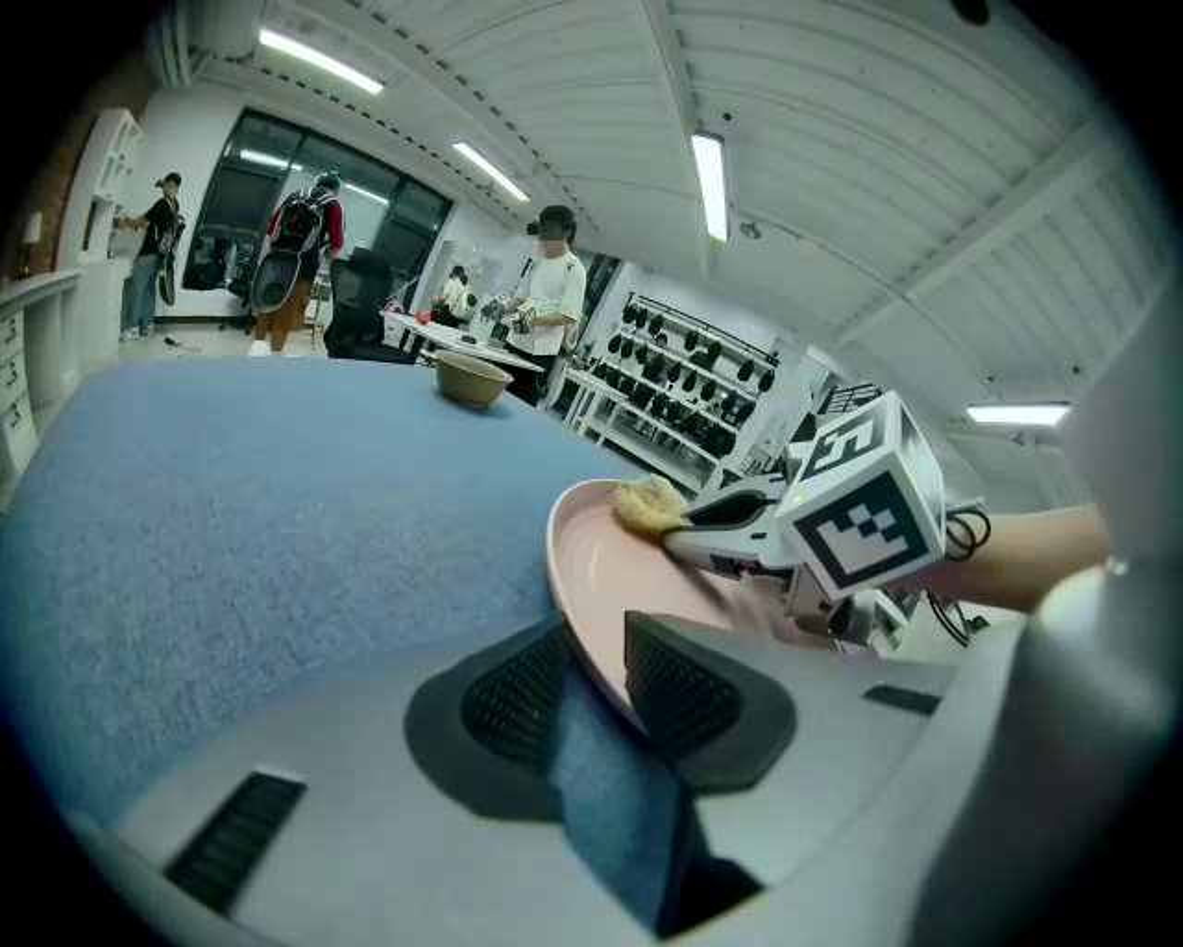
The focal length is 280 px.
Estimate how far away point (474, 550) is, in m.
0.157
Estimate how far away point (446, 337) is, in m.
1.110
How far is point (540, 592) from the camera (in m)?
0.154
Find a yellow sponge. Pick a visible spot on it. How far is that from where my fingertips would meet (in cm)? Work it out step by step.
Where the fingertips would meet: pixel (609, 602), depth: about 11.0 cm
Yellow sponge: pixel (647, 504), depth: about 24.6 cm
Ahead = object depth - fingertip depth = 24.6 - 11.0 = 13.6 cm
Right of the fingertips: about 4.3 cm
Down from the fingertips: about -2.6 cm
Straight-line distance = sqrt(ahead^2 + right^2 + down^2) = sqrt(13.6^2 + 4.3^2 + (-2.6)^2) = 14.5 cm
